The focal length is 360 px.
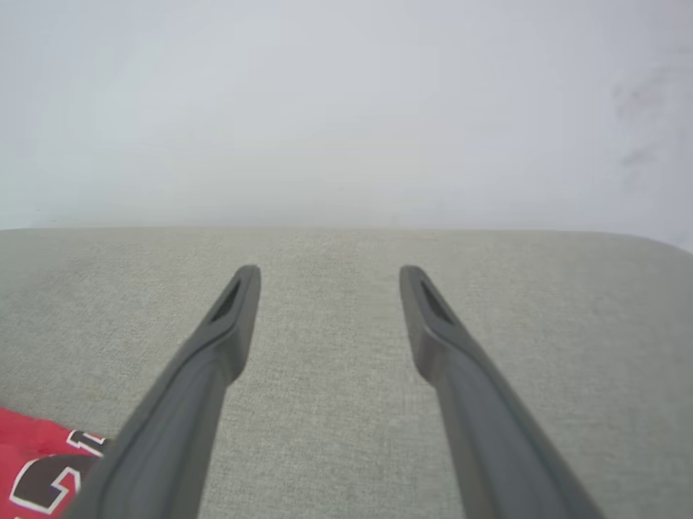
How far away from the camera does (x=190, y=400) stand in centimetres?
6.4

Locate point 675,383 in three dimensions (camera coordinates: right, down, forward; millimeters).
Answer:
(226, 85, 245)

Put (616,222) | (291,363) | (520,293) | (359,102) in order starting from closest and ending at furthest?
(291,363) < (520,293) < (359,102) < (616,222)

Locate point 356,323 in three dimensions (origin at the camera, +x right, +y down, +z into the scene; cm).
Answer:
(0.8, 5.3, 29.4)

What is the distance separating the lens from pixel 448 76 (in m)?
0.488

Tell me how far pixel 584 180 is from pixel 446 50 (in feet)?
0.955

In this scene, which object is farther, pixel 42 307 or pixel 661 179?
pixel 661 179

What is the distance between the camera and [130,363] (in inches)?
10.52

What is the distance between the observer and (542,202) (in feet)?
1.900

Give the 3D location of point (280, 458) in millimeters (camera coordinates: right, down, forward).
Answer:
(-40, 120, 209)

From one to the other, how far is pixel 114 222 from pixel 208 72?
40.2 cm

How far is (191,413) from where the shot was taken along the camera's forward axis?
0.063m

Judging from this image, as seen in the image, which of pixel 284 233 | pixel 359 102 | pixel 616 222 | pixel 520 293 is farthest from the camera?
pixel 616 222

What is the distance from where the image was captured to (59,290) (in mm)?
351

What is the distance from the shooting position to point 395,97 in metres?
0.511

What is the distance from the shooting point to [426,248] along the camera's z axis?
0.389m

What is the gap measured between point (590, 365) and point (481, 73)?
399 mm

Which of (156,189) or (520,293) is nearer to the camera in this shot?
(520,293)

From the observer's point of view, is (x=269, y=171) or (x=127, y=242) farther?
(x=269, y=171)

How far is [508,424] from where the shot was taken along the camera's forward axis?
6.3 cm

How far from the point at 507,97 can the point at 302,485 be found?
52.6cm

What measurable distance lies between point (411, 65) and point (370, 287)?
13.29 inches

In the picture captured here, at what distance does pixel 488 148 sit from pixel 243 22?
39.7cm
